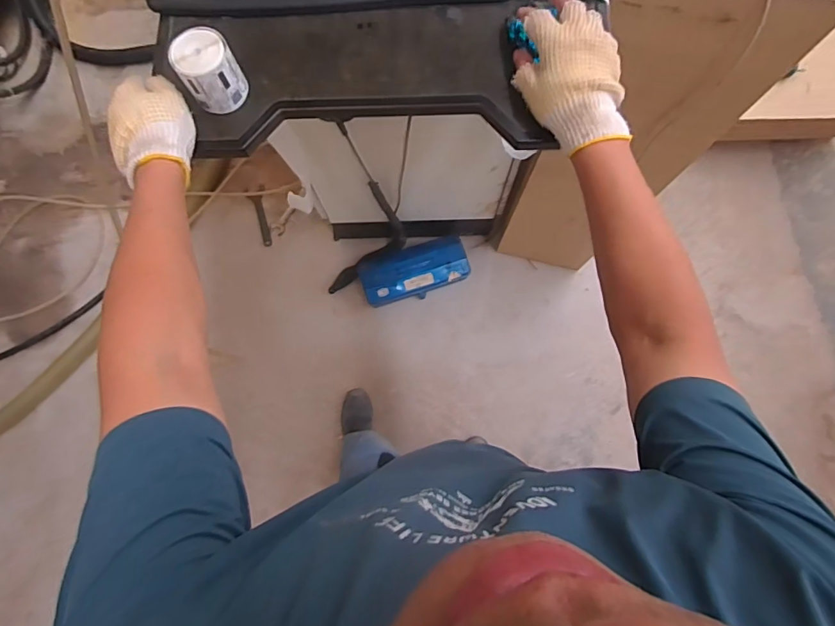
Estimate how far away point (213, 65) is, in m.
0.49
